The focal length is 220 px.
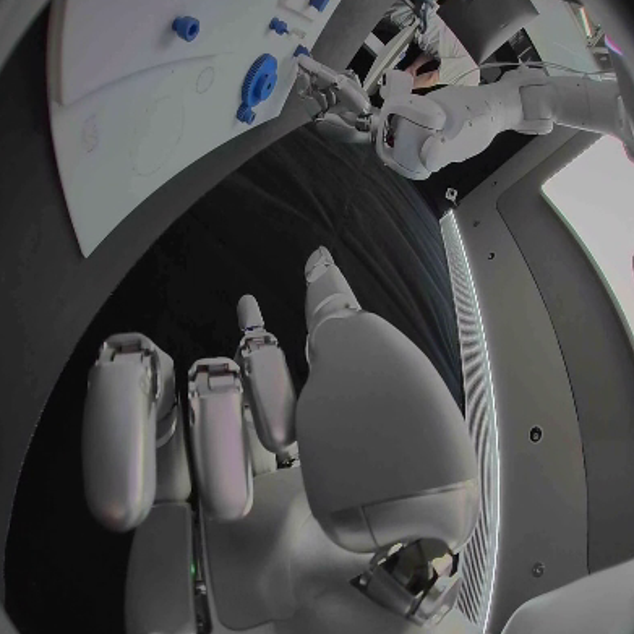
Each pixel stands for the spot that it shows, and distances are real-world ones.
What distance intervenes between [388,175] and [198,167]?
84.14 inches

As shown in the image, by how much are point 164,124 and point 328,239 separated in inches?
31.88

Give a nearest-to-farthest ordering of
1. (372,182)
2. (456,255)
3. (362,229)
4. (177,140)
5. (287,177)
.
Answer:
(177,140) < (287,177) < (362,229) < (372,182) < (456,255)

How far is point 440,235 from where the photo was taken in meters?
2.616

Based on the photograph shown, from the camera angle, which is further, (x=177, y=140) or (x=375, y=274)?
(x=375, y=274)

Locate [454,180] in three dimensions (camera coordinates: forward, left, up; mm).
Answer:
(2635, -2009, 1627)

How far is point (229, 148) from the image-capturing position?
11.59 inches

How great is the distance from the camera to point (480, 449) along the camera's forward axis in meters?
1.045

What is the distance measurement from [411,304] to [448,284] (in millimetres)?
1113

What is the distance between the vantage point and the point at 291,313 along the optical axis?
0.651 m

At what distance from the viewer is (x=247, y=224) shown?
666 millimetres

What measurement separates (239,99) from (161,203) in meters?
0.141

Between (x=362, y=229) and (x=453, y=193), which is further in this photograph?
(x=453, y=193)

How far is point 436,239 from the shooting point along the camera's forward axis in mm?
2366

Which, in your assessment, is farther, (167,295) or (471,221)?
(471,221)

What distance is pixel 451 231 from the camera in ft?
8.524

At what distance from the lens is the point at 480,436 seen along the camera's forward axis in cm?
109.3

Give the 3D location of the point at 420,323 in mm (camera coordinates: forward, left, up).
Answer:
(1227, -622, -23)

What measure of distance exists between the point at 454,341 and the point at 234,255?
1697mm

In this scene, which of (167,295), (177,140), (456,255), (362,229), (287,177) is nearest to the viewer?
(177,140)

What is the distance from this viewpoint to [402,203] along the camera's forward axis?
1902 mm

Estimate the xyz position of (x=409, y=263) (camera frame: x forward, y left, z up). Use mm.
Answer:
(1427, -638, 303)

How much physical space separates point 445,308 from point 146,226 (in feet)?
6.342
